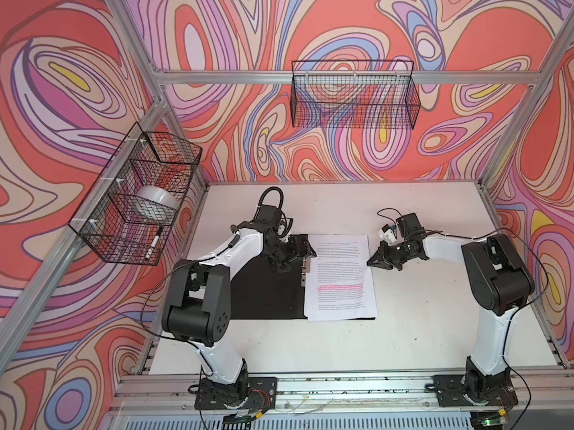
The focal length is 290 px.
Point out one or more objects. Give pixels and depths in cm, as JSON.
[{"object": "white tape roll", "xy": [153, 203], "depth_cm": 70.8}, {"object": "aluminium front rail", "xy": [146, 396], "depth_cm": 75.4}]
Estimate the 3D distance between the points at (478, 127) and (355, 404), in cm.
99.9
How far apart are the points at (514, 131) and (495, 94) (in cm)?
17.2
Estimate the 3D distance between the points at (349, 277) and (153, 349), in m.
0.601
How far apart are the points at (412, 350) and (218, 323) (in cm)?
56.9
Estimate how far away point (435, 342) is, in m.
0.832
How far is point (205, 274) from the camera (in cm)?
51.5
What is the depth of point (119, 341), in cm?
75.9
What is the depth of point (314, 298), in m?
0.903
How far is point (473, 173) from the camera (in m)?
1.275
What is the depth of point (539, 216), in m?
0.953
